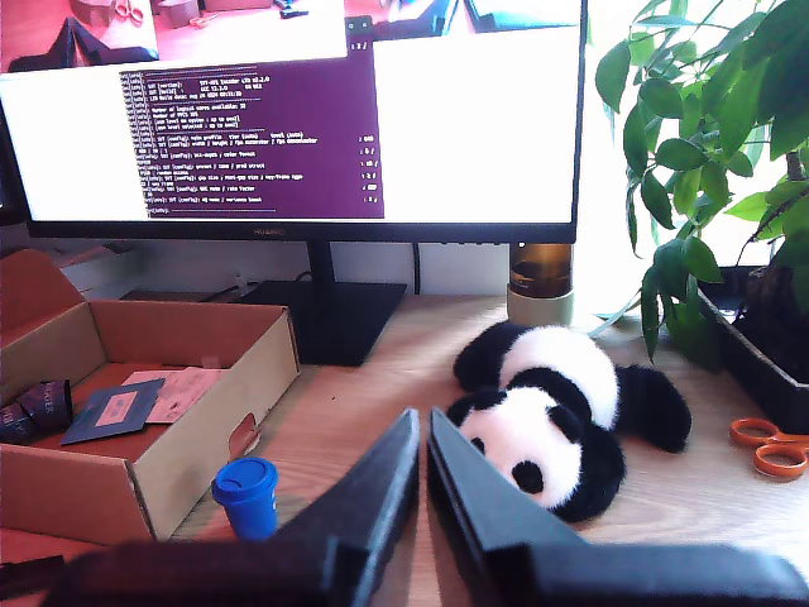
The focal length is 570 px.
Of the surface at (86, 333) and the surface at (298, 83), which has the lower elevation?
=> surface at (86, 333)
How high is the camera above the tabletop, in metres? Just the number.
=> 0.267
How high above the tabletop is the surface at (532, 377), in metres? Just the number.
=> 0.061
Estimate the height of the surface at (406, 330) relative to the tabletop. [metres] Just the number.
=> 0.000
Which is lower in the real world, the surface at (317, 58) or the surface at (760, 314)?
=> surface at (760, 314)
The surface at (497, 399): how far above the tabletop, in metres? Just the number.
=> 0.065
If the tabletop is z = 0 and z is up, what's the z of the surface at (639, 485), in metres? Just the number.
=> 0.000
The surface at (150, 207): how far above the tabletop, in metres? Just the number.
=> 0.138
